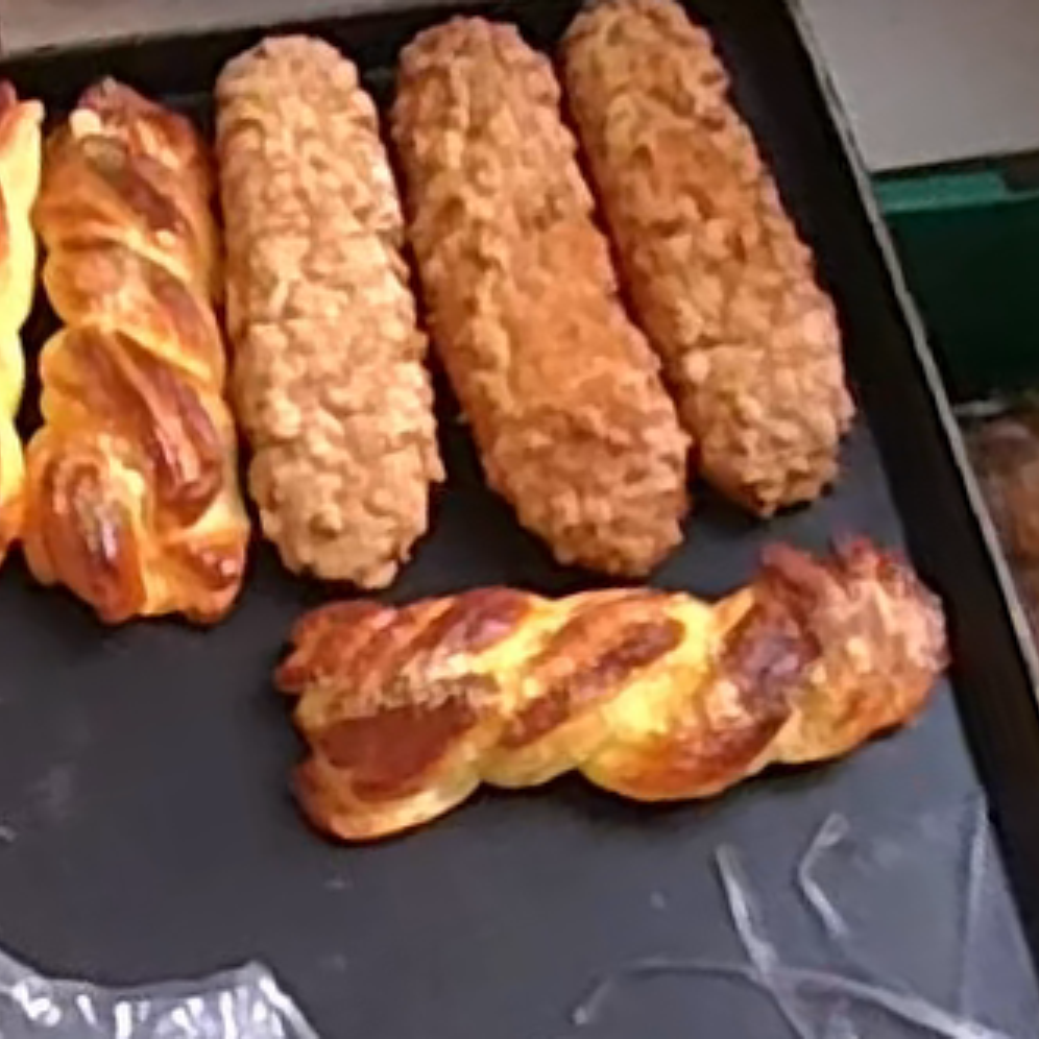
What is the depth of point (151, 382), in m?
0.678
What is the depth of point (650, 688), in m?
0.589
